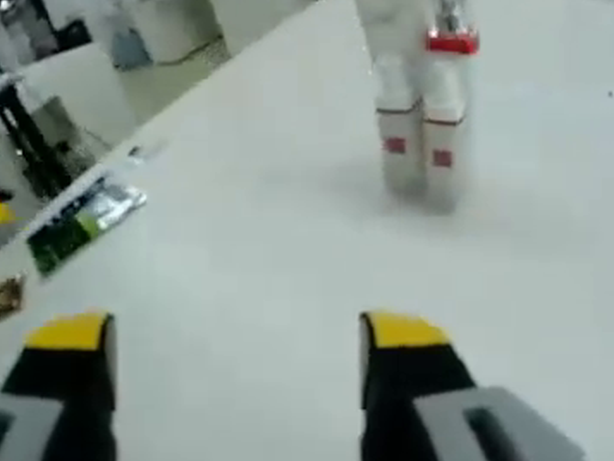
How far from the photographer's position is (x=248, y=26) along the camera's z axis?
249.2 centimetres

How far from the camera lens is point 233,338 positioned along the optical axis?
0.241 metres

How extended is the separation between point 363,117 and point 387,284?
22.4 cm

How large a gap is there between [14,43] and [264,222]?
18.420 ft

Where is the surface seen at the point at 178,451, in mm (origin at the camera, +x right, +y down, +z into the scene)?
(-70, 143, 185)

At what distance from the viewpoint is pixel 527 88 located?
36.4cm

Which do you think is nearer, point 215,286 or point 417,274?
point 417,274

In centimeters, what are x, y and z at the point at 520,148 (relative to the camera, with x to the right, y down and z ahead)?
(21.1, -6.6, 30.1)

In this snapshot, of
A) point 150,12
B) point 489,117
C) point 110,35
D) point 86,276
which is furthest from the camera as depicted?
point 110,35

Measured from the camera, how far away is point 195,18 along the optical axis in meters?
3.151

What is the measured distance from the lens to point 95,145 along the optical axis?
5.566ft

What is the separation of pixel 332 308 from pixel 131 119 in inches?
80.51

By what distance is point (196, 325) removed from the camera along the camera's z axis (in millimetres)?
253

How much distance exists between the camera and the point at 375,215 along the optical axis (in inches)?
11.58

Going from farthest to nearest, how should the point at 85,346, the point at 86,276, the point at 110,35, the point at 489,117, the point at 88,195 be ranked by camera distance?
the point at 110,35
the point at 88,195
the point at 489,117
the point at 86,276
the point at 85,346

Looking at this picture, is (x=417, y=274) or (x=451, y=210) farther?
(x=451, y=210)

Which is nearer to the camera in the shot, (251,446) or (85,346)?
(85,346)

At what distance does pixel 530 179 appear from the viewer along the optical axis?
27.4cm

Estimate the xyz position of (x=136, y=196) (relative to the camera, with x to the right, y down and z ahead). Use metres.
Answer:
(-0.196, -0.035, 0.384)

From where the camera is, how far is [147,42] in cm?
308.8

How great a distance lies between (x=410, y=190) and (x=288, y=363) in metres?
0.165

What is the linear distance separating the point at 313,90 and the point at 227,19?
8.538ft

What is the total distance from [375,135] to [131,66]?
13.649 ft
